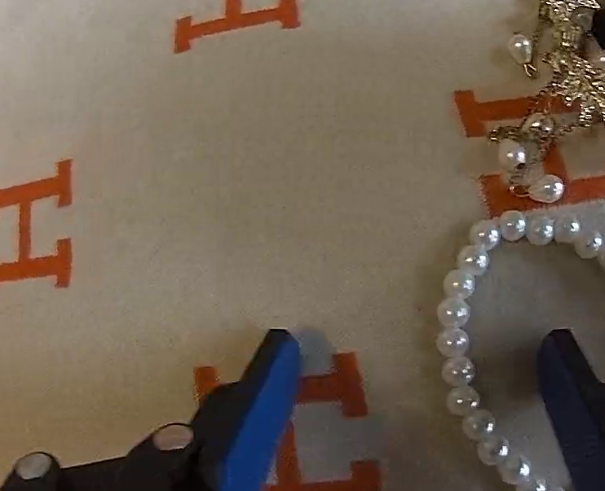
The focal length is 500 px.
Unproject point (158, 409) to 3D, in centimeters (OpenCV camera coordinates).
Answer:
(-4.2, 4.6, 13.3)

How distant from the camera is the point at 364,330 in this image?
0.13m

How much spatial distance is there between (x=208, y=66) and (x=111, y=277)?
7.4 cm

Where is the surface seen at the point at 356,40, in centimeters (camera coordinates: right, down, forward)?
(1.5, -6.4, 14.7)

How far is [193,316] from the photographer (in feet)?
0.45

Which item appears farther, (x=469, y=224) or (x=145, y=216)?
(x=145, y=216)

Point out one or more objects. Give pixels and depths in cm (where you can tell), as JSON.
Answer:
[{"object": "pearl bracelet", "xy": [455, 342]}, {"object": "blanket", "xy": [170, 153], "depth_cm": 15.1}]

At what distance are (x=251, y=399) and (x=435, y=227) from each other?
0.07m

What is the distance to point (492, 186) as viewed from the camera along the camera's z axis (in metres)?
0.13

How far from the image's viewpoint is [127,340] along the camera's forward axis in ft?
0.46

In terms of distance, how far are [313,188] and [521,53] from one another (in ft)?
0.25

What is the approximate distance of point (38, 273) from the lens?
5.99 inches

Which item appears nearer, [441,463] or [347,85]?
[441,463]

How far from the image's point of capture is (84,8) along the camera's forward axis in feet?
0.59

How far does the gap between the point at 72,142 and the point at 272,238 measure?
3.34 inches

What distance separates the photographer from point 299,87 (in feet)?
0.48

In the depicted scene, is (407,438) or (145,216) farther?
(145,216)

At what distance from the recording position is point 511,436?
0.11m
